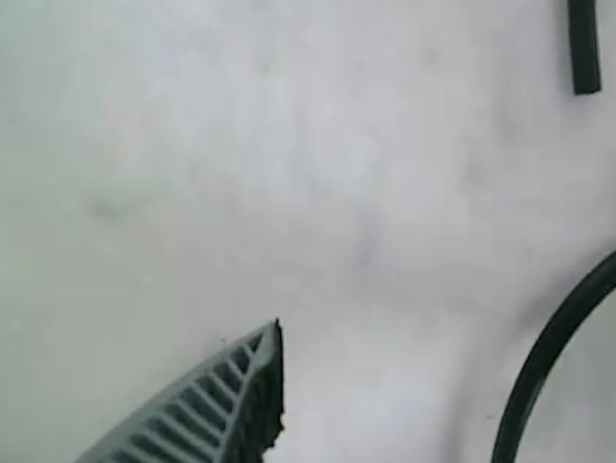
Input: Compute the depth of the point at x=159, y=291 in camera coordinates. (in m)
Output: 0.142 meters
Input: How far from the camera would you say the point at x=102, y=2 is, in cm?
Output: 13.5 centimeters
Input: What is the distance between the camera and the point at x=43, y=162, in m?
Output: 0.142 meters
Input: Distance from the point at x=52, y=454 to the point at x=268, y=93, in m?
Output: 0.092 meters
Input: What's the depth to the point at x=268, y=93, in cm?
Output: 13.3 centimeters
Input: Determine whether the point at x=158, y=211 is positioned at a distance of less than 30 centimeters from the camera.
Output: yes
